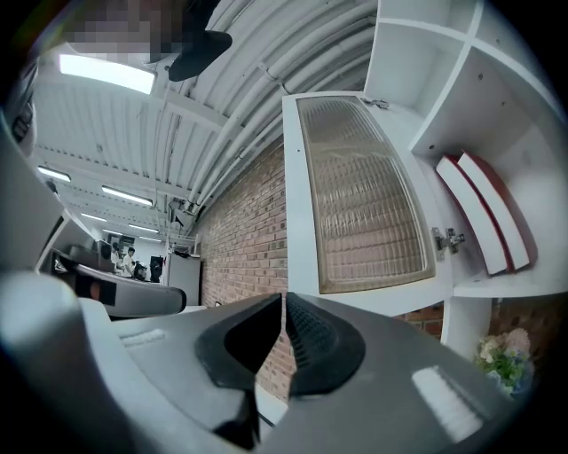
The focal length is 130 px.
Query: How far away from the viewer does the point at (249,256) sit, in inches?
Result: 41.9in
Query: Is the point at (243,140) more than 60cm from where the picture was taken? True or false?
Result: true
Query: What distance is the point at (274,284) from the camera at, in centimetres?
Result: 80.1cm
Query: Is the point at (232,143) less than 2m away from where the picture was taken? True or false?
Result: true
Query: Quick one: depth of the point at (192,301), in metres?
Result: 1.802m
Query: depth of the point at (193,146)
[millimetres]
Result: 1550mm
